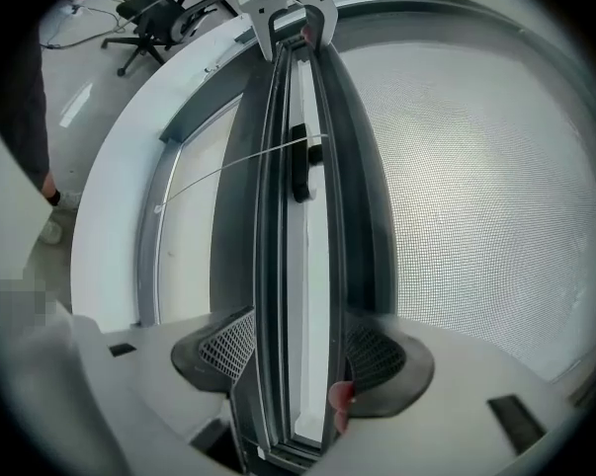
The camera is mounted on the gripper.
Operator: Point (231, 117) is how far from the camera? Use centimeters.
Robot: Measured from the camera, point (231, 117) is 41.9 cm away.
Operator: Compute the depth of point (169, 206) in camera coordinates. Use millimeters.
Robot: Seen from the camera, point (169, 206) lies at a depth of 504 mm.
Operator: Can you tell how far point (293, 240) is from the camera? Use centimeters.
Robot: Relative to the camera, point (293, 240) sits at a depth of 16.2 cm.
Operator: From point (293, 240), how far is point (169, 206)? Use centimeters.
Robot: Point (169, 206) lies at a distance from point (293, 240) of about 64.7 cm.
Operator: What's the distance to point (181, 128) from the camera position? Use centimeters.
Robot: Along the camera's viewing axis, point (181, 128) is 45.6 cm out.
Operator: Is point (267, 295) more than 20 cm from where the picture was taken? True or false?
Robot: false
